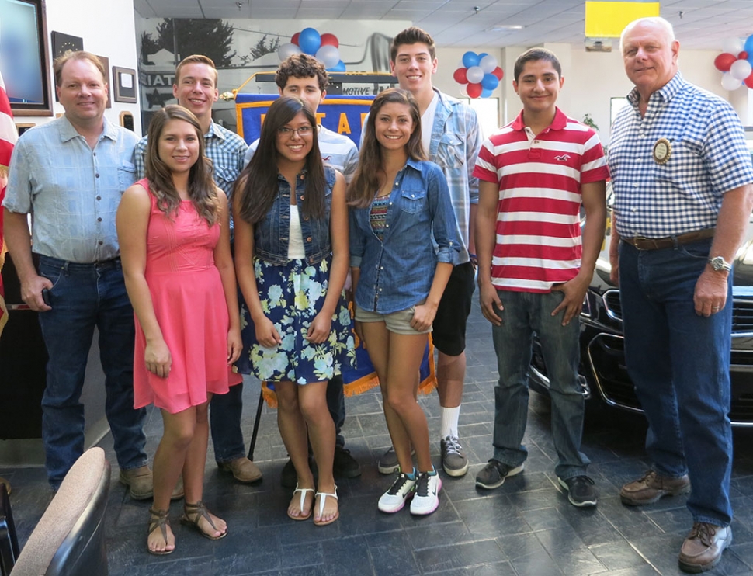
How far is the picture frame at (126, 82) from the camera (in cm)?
538.7
